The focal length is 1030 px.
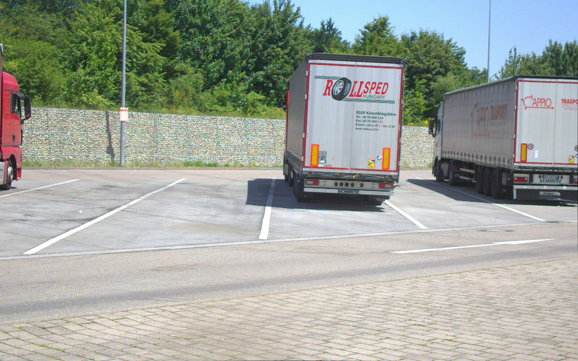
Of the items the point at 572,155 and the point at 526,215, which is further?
the point at 572,155

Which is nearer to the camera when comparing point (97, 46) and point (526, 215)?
point (526, 215)

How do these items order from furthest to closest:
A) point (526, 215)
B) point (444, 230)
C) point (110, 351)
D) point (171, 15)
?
point (171, 15) → point (526, 215) → point (444, 230) → point (110, 351)

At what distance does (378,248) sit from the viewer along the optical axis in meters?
17.3

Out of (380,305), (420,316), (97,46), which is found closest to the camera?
(420,316)

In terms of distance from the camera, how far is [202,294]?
35.9ft

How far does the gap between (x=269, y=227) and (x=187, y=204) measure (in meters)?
5.48

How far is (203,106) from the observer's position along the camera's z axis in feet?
183

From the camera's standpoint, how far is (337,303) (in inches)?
381

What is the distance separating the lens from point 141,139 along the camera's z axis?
4932 centimetres

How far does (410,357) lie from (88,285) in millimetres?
5362

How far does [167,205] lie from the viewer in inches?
1024

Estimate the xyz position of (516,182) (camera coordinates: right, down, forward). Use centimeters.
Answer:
(736, 19, 3312)

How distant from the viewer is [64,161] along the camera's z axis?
151 feet

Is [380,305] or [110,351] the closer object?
[110,351]

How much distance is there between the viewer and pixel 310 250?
661 inches

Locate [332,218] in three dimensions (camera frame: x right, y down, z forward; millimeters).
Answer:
(1057, 973, 24004)

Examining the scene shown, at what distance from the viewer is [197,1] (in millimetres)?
57529

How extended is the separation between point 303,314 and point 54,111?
38760 millimetres

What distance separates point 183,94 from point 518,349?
154 ft

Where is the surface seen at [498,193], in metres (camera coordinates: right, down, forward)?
(7.38, 0.57, 36.03)

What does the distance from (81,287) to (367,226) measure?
1156 cm

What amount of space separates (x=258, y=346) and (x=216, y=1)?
2039 inches
